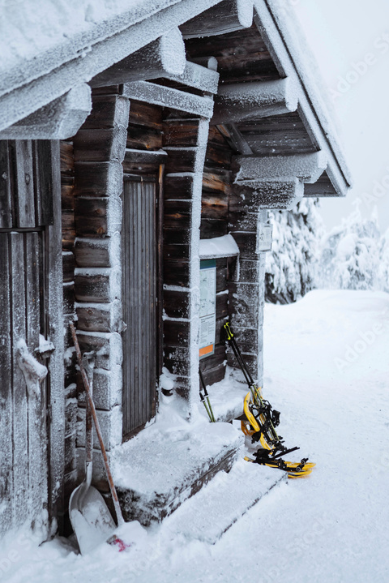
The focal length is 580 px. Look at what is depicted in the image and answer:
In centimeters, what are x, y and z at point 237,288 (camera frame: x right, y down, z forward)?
(56, -4, 754)

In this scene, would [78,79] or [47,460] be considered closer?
[78,79]

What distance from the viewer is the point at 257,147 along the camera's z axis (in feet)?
23.0

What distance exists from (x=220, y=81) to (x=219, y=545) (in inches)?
163

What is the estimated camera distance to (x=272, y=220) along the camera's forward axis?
68.4 feet

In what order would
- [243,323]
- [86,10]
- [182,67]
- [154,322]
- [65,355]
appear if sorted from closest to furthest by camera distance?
[86,10], [182,67], [65,355], [154,322], [243,323]

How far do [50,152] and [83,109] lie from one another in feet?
4.19

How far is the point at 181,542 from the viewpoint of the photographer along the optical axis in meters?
4.27

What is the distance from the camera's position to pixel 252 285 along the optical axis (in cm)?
748

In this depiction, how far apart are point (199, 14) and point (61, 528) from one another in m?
3.93

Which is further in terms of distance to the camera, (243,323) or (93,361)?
(243,323)

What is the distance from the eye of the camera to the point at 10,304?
383 centimetres

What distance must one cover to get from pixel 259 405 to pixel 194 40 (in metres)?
3.89

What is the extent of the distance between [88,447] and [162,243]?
6.88 feet

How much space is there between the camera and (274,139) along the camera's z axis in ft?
22.0

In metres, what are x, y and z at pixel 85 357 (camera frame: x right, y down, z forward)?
(-0.84, 0.51, 4.46)

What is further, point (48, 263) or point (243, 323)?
point (243, 323)

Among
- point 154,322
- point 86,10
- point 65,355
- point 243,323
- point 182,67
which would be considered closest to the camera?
point 86,10

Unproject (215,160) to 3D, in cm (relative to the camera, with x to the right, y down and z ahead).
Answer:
(24, -154, 694)

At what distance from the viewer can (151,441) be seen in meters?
5.32

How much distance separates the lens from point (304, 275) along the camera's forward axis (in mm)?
21822

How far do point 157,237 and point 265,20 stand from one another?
2.06 meters

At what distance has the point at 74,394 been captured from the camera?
181 inches
